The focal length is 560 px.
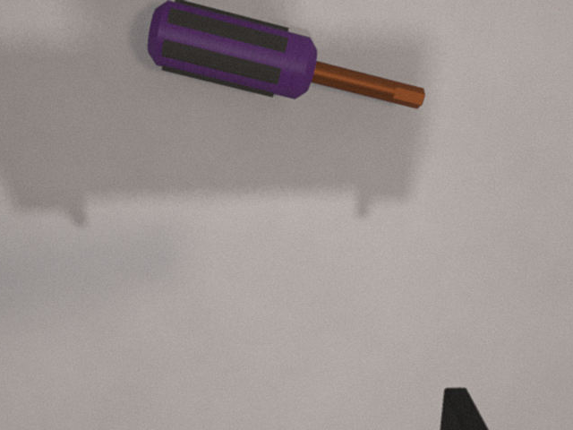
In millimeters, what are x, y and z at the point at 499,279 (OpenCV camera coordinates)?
(81, 24, 215)

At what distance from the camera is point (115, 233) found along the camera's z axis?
0.652ft

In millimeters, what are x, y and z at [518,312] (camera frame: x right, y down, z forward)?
(91, 38, 220)

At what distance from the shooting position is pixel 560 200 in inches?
8.14

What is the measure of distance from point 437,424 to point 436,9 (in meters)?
0.163

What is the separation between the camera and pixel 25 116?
0.604ft

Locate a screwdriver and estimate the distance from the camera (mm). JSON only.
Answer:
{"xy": [255, 55], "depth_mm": 164}

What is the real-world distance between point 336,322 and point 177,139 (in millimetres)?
91

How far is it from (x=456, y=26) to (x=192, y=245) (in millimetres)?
117

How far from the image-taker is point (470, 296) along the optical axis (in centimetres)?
21.6

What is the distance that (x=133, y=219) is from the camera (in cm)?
19.8

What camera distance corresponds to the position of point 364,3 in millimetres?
181

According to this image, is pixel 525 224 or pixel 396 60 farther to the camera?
pixel 525 224

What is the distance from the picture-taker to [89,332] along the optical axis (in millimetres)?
210

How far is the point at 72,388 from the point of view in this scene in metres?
0.217

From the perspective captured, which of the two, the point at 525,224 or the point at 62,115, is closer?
the point at 62,115

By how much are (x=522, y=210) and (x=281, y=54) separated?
0.108 m
